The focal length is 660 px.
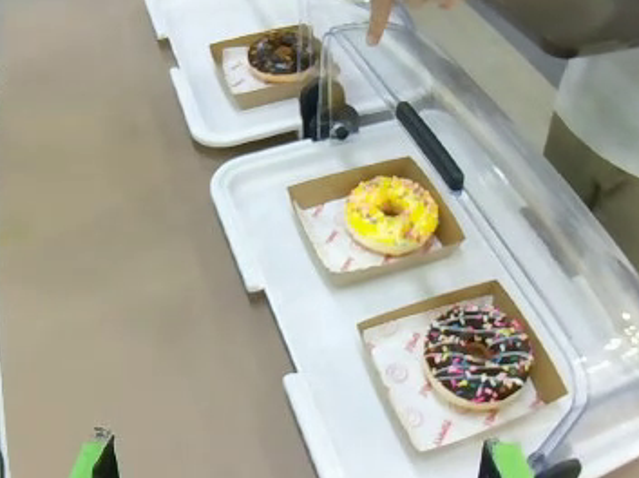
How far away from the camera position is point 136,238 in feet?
2.23

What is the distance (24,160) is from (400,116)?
20.48 inches

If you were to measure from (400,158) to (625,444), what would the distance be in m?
0.37

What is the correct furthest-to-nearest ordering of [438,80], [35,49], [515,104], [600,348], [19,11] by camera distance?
[515,104] > [19,11] > [35,49] > [438,80] > [600,348]

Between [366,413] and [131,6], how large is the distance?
81.1 cm

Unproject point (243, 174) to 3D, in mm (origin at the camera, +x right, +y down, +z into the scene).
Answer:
(-82, -70, 708)

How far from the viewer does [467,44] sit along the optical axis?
254.4 cm

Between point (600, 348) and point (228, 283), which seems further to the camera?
point (228, 283)

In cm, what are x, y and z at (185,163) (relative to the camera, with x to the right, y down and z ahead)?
(-15.5, -8.9, 75.4)

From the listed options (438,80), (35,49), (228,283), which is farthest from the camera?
(35,49)

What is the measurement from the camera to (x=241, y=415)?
0.54 meters

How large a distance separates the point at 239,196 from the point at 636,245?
529 mm

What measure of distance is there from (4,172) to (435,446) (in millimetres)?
608

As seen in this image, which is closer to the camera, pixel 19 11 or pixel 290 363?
pixel 290 363

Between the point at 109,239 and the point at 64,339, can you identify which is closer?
the point at 64,339

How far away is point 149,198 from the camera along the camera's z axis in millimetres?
720

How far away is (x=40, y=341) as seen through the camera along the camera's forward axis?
59.5 cm

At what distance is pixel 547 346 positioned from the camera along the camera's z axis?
0.57 metres

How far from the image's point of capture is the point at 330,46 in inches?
24.88

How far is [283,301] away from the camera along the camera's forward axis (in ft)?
2.00

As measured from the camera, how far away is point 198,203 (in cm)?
71.2

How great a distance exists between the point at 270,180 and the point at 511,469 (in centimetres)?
60.3

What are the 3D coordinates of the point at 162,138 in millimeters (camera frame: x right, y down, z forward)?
(-192, -125, 789)
